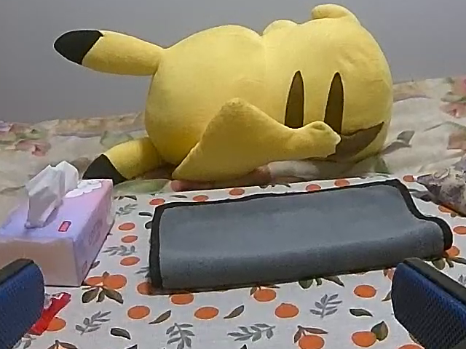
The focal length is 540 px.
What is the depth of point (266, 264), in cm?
50.4
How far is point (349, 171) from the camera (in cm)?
83.5
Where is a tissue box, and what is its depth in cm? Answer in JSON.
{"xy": [64, 246], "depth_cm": 50.0}
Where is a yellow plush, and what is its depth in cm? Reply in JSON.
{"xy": [238, 99], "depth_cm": 78.3}
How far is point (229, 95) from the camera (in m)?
0.78
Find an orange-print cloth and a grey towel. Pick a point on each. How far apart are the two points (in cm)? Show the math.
Orange-print cloth: pixel (315, 345), depth ≈ 40.7 cm
Grey towel: pixel (262, 237), depth ≈ 56.7 cm
Difference across the image ≈ 6.9 cm
Depth difference = 56.7 − 40.7 = 16.0 cm
Total distance = √(difference across the image² + depth difference²) = √(6.9² + 16.0²) = 17.4 cm
